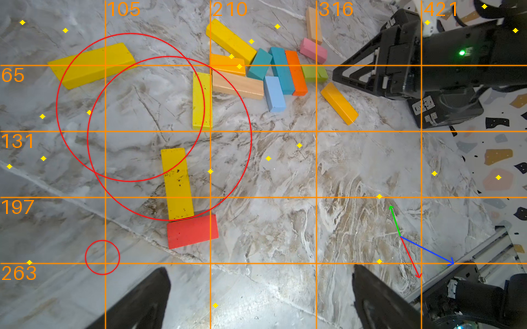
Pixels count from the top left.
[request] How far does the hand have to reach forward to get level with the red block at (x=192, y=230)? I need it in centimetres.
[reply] 11.4 centimeters or so.
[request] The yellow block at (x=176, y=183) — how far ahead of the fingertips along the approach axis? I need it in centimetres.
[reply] Roughly 14.6 centimeters ahead of the tips.
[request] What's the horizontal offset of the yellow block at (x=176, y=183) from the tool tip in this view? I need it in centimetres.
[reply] 10.8 centimeters to the left or so.
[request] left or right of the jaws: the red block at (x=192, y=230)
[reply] Left, judging by the image.
